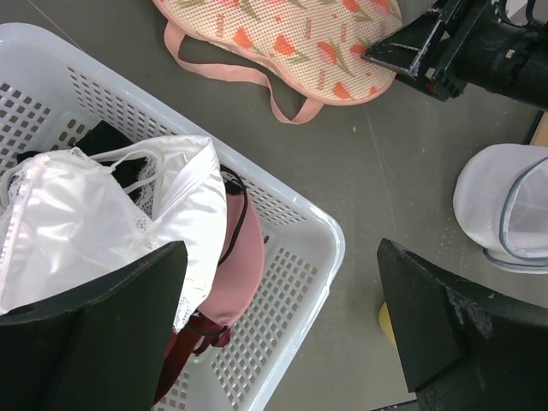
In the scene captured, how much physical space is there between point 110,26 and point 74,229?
226 millimetres

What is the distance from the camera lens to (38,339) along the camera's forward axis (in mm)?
61

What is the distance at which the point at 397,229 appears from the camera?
1.561 ft

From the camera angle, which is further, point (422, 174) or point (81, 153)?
point (422, 174)

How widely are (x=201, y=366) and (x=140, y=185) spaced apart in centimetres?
22.9

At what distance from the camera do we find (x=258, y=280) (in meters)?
0.337

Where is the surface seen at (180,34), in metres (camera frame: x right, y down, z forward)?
(-0.106, -0.185, 0.358)

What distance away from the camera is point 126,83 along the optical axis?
0.882ft

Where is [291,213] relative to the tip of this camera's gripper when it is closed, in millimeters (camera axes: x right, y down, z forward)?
(12, -11, 191)

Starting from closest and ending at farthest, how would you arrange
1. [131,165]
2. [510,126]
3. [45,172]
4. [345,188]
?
1. [45,172]
2. [131,165]
3. [345,188]
4. [510,126]

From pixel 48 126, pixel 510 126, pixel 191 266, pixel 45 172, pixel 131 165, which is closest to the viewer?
pixel 191 266

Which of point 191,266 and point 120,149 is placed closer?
point 191,266

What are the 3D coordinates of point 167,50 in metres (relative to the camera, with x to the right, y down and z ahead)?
(-0.126, -0.176, 0.376)

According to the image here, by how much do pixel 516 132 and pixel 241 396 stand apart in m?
0.552

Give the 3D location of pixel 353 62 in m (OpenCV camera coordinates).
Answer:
(0.086, -0.165, 0.385)

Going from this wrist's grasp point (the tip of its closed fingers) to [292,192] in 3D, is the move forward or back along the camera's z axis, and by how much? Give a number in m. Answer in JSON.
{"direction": "forward", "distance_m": 0.166}

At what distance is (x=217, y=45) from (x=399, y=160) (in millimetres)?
282

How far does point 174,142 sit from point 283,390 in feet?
1.165

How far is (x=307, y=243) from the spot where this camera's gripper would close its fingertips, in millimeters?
216

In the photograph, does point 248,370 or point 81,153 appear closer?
point 81,153

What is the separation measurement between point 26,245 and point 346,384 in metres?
0.425

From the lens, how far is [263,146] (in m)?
0.414

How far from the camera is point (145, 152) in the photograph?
29.2cm

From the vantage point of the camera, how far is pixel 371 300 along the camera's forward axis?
47.1cm

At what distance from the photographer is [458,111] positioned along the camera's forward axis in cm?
49.1

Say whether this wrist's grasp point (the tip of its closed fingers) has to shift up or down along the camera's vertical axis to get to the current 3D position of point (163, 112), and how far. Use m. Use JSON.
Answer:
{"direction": "up", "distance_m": 0.097}

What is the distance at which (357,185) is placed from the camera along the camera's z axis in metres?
0.453
